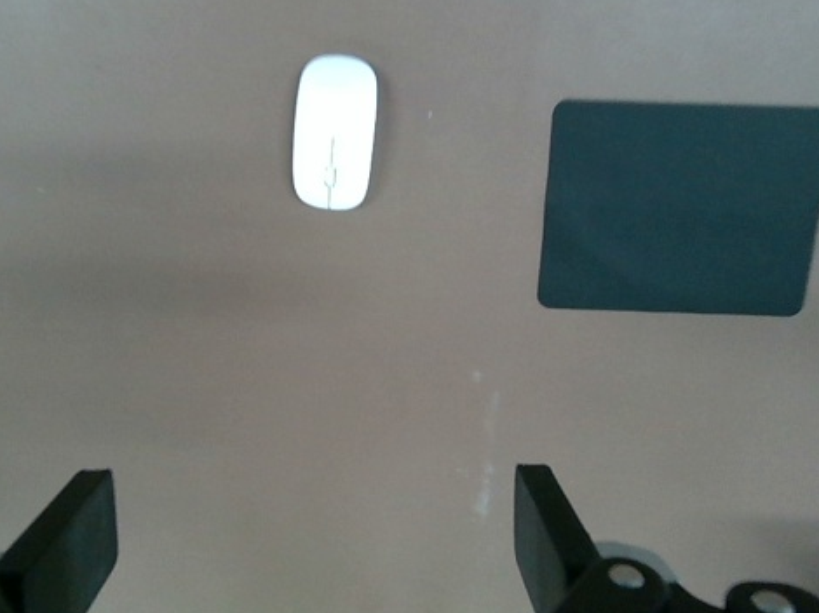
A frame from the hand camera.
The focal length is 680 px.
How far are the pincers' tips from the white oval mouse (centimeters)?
Approx. 36.3cm.
